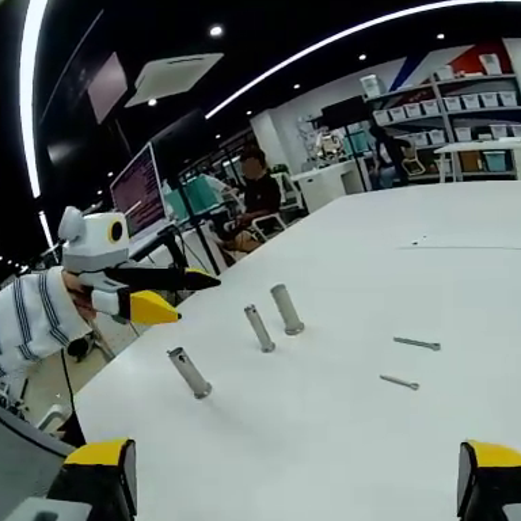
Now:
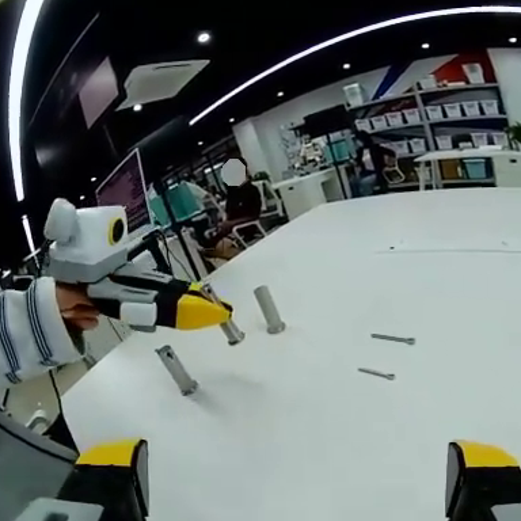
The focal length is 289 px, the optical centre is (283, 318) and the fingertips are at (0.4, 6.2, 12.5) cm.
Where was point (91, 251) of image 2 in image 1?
[92, 247]
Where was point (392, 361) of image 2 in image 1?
[415, 367]
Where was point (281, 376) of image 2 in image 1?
[298, 380]
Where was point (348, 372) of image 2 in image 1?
[367, 376]
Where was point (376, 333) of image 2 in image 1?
[399, 337]
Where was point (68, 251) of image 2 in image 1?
[75, 247]
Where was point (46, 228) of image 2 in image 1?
[60, 229]
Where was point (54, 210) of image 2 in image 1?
[66, 215]
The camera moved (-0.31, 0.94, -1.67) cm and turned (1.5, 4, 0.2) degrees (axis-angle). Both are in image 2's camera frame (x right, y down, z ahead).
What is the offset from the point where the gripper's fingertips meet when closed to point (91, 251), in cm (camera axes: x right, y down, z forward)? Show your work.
Same point in image 1: (92, 247)
Lens distortion: too large to triangulate
Estimated depth ≈ 19.8 cm
Right of the camera ≈ -16.2 cm
Down from the camera ≈ -5.6 cm
From the fingertips = (right, down, depth) − fingertips = (-16.2, -5.6, 19.8) − (0.4, 6.2, 12.5) = (-16.6, -11.8, 7.3) cm
Would closing now pinch that exact spot? no
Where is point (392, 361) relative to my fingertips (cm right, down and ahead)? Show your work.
Same point in image 1: (415, 367)
Lens distortion: too large to triangulate
Estimated depth ≈ 27.1 cm
Right of the camera ≈ 10.8 cm
Down from the camera ≈ 4.3 cm
From the fingertips = (right, down, depth) − fingertips = (10.8, 4.3, 27.1) − (0.4, 6.2, 12.5) = (10.4, -1.9, 14.6) cm
Would closing now pinch that exact spot? no
